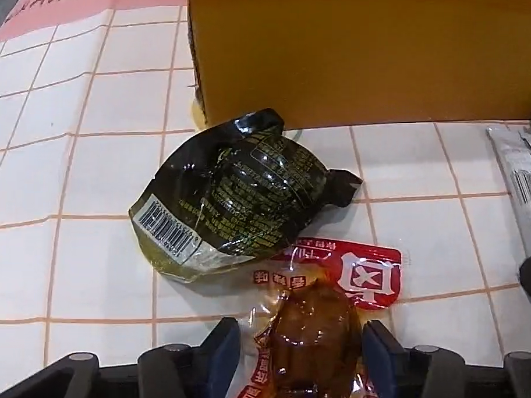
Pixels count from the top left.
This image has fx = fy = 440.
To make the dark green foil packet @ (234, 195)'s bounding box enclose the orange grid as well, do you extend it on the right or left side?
left
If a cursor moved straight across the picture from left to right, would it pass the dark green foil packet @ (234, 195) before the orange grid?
no
